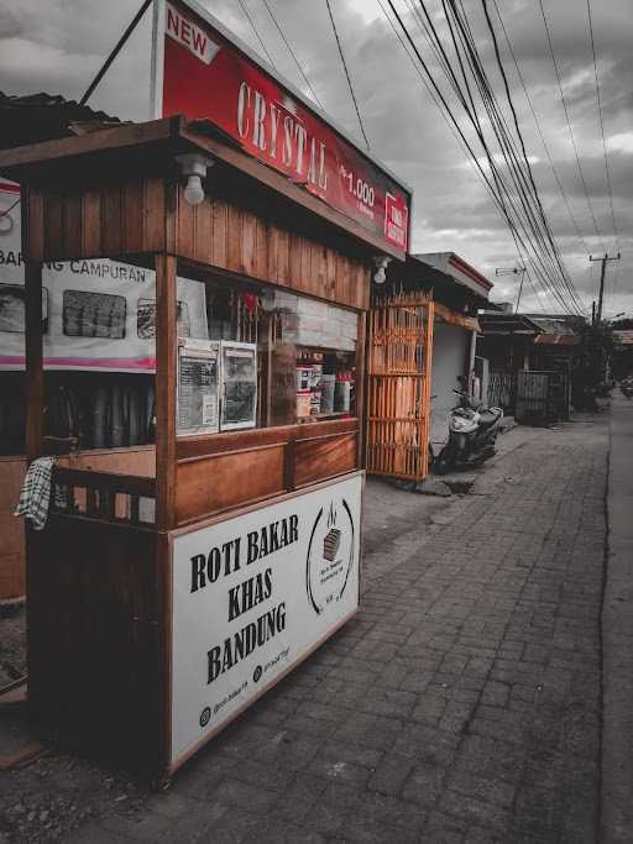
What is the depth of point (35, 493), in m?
2.969
